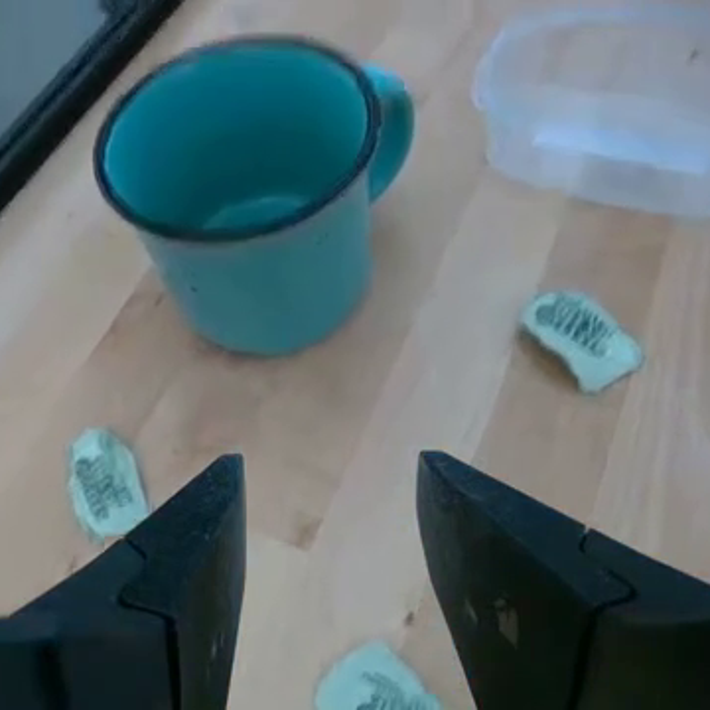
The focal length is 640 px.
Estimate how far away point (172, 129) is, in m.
0.285
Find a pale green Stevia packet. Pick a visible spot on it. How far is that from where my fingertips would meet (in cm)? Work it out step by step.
Where the fingertips would meet: pixel (327, 473), depth: about 11.0 cm
Pale green Stevia packet: pixel (574, 328), depth: about 27.6 cm
Ahead = object depth - fingertip depth = 27.6 - 11.0 = 16.6 cm
Right of the fingertips: about 12.3 cm
Down from the fingertips: about -3.4 cm
Total distance = sqrt(ahead^2 + right^2 + down^2) = sqrt(16.6^2 + 12.3^2 + (-3.4)^2) = 20.9 cm
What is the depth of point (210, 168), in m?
0.310
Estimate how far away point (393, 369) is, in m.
0.290
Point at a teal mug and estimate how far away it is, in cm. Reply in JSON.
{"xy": [255, 139], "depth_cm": 30.5}
